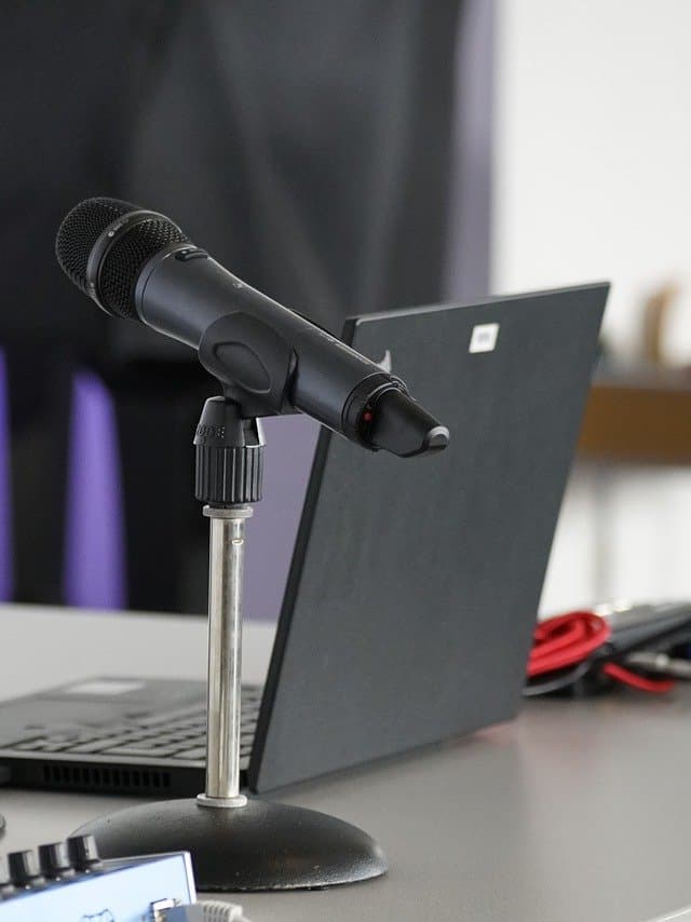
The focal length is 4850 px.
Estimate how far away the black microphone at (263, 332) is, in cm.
202.5
